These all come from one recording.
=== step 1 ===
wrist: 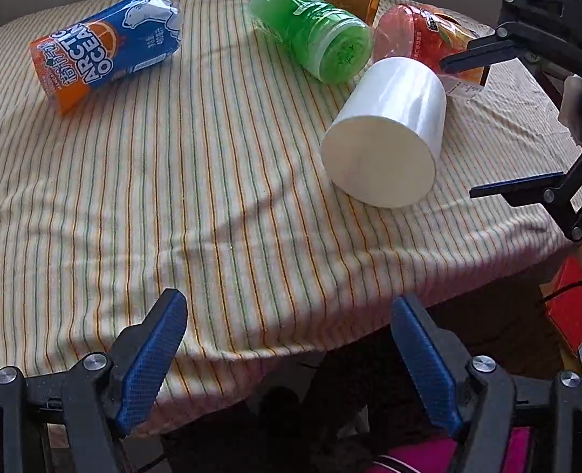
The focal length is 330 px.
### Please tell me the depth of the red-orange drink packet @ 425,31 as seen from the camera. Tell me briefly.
Estimated at 21.8 centimeters.

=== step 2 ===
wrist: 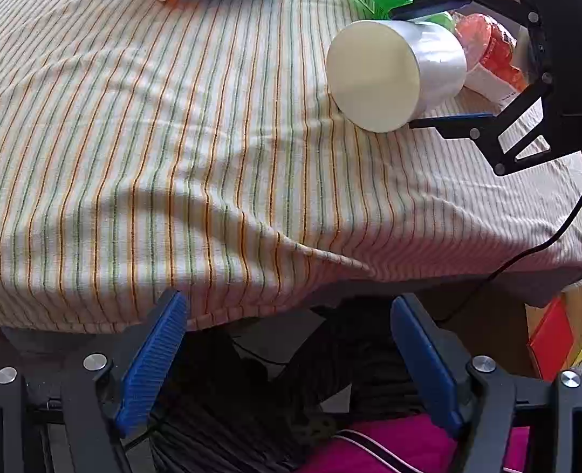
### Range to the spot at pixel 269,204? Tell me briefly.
Around 17.6 centimeters.

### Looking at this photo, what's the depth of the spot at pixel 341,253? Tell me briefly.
About 18.9 centimeters.

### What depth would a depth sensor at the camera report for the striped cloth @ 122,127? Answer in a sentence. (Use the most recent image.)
The camera is 15.8 centimeters from the striped cloth @ 122,127.

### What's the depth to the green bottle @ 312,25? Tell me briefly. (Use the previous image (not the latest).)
Depth: 22.5 centimeters.

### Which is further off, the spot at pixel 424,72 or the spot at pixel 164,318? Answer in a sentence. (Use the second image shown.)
I think the spot at pixel 424,72.

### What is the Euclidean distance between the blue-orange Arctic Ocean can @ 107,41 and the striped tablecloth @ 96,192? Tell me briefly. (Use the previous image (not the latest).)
Best guess: 11.2 centimeters.

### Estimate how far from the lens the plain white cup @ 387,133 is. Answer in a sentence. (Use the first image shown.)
I'd say 17.0 centimeters.

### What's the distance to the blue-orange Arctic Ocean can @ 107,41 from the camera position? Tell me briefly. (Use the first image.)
Looks like 18.3 centimeters.

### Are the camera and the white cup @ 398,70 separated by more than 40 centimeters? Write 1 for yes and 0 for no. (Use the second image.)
0

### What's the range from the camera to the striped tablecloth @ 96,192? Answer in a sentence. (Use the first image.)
That's 18.8 centimeters.

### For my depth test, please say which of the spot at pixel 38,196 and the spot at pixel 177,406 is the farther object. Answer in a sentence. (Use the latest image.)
The spot at pixel 177,406 is further away.

